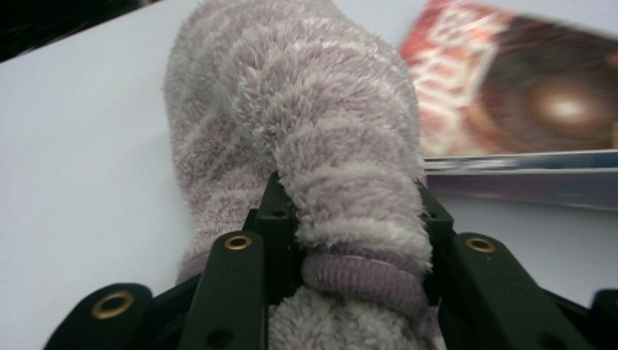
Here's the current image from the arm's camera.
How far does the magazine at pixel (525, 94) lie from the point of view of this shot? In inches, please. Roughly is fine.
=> 7 in
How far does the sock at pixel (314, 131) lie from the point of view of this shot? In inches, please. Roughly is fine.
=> 3 in
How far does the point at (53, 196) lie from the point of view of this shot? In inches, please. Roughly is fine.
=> 7 in
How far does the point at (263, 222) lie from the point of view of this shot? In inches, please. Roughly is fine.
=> 3 in
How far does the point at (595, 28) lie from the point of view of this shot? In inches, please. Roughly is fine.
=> 9 in
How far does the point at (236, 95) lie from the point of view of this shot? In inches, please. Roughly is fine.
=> 4 in
